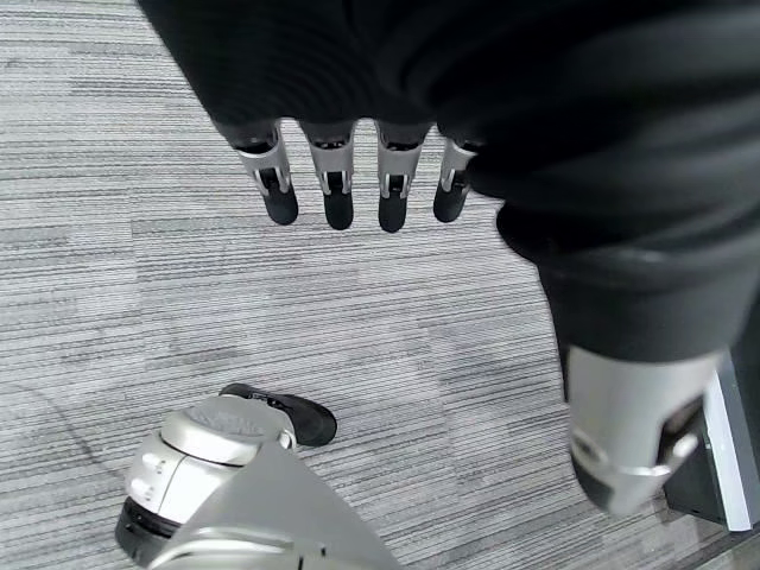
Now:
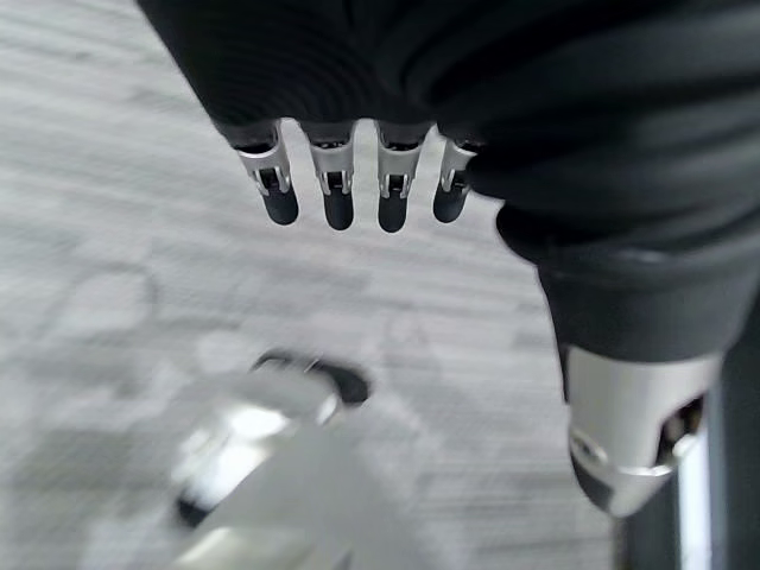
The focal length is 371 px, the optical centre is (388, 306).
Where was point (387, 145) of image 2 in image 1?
on the gripper
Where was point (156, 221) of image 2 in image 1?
[140, 203]
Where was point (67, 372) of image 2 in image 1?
[98, 359]
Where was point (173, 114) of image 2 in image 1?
[128, 96]
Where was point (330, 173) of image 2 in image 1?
on the gripper
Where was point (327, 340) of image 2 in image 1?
[330, 283]
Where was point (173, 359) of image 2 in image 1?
[192, 328]
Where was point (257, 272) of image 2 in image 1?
[248, 233]
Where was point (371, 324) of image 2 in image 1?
[368, 261]
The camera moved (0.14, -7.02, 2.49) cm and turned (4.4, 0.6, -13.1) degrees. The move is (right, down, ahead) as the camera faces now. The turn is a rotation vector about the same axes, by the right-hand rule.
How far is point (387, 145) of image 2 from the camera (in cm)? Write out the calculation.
Same point in image 1: it moves with the camera, so can't triangulate
Depth ≈ 12.4 cm
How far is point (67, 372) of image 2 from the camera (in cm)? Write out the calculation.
Same point in image 1: (98, 359)
Lens distortion: small
Corrected for the turn = (98, 359) rotated by (-4.4, -0.6, 13.1) degrees = (82, 320)
Shift in y = 320 − 372 = -52 px
Pixels from centre = 320 − 306 = 14 px
Depth = (focal length × move down − pixels from centre × move ahead) / shift = (371 × (-7.02) − 14 × 2.49) / (-52) = (-2604.42 − 34.86) / (-52) = -2639.28 / (-52) = 50.8 cm
